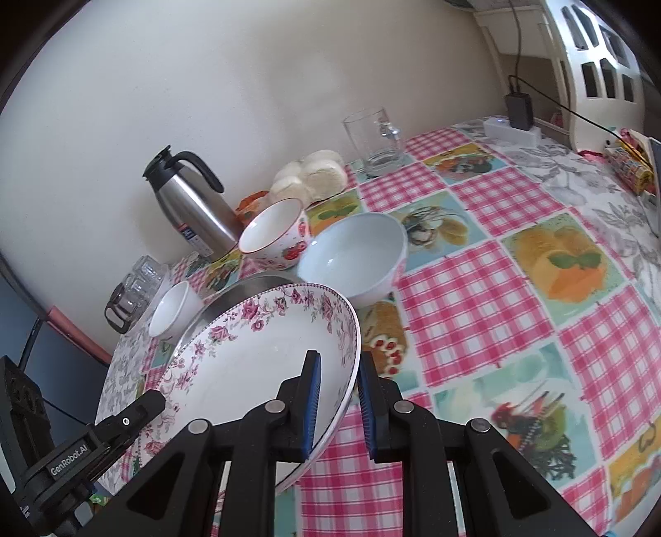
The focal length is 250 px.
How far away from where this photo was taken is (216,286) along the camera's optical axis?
0.447 meters

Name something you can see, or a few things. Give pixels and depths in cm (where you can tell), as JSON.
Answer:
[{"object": "glass mug", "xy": [376, 136]}, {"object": "pale blue bowl", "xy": [355, 255], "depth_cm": 27.3}, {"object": "big steel plate", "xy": [231, 297], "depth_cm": 29.9}, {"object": "strawberry-print bowl", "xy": [277, 231]}, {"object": "power strip", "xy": [510, 131], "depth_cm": 30.8}, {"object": "white bowl", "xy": [174, 305]}]

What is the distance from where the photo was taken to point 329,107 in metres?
0.460

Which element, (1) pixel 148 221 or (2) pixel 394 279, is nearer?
(2) pixel 394 279

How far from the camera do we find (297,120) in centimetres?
47.8

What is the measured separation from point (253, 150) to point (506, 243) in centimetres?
55.6

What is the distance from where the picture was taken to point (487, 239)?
0.779ft

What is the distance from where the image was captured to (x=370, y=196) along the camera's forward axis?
0.385 metres

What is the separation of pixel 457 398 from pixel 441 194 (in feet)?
0.878

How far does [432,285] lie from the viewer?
0.240m

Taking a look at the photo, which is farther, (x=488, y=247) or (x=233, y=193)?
(x=233, y=193)

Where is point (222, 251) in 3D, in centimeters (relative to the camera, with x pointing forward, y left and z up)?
(51.6, 24.9, 8.7)

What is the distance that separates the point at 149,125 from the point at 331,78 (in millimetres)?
465

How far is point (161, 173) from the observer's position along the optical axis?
0.384 meters

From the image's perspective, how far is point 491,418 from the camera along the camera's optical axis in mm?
144

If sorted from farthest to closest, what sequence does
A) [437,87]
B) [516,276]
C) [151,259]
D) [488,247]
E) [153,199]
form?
[151,259] → [153,199] → [437,87] → [488,247] → [516,276]

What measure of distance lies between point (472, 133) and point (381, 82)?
22.9 centimetres

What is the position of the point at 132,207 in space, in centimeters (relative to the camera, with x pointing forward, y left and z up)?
(56.0, 61.9, 25.4)
